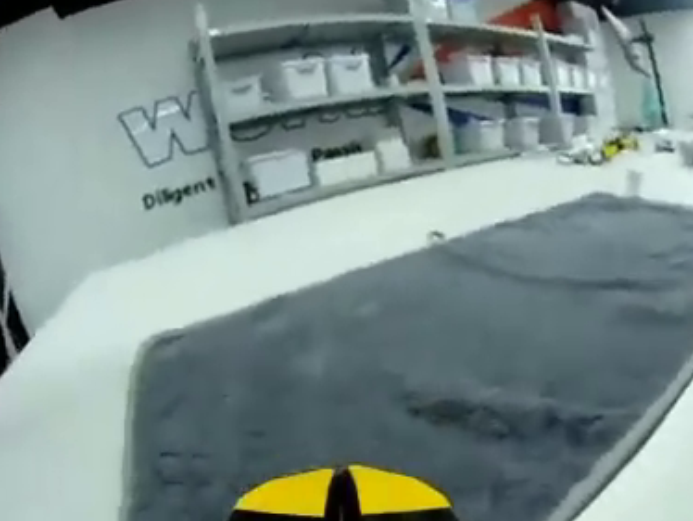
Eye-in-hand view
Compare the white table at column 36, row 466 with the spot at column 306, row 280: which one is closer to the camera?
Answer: the white table at column 36, row 466
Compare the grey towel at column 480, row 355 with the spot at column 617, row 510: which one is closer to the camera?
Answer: the spot at column 617, row 510
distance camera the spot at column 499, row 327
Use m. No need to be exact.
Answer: about 0.25 m
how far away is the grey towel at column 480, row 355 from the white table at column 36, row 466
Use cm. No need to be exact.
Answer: about 32 cm
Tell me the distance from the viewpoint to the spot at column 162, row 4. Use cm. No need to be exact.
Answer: about 227 cm
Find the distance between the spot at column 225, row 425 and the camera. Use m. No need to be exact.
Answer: about 0.21 m
